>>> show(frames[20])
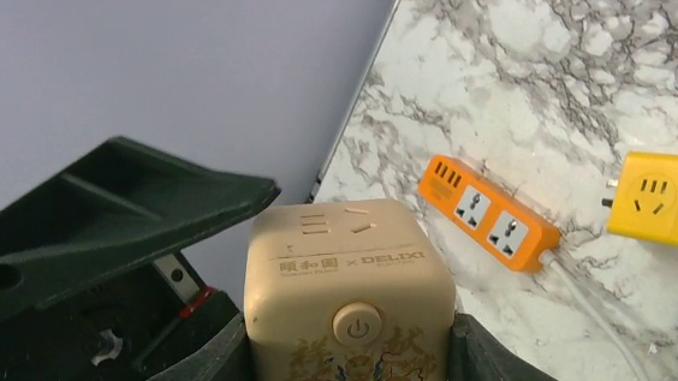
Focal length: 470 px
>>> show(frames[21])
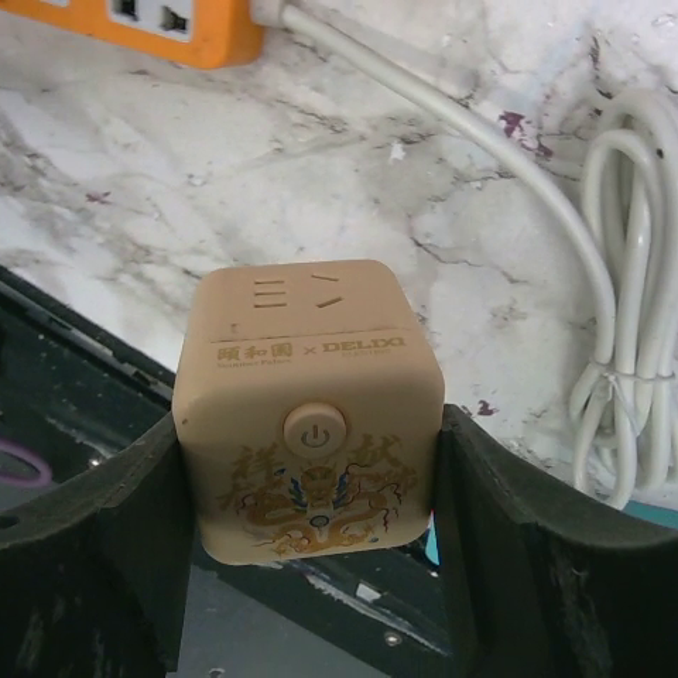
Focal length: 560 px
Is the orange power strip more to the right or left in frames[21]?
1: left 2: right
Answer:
1
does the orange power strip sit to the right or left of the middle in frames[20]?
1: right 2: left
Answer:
1
